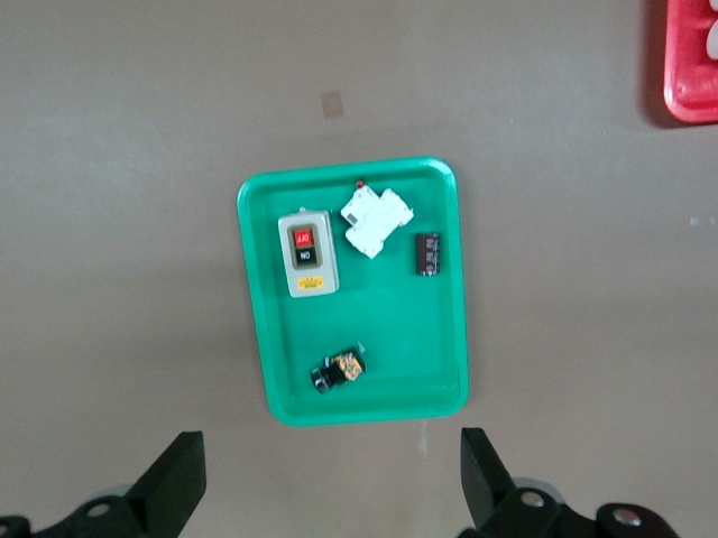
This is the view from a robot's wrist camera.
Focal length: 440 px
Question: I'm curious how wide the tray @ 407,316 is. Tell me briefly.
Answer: My estimate is 10.4 inches.

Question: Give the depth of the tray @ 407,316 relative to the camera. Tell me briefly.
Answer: 22.4 inches from the camera.

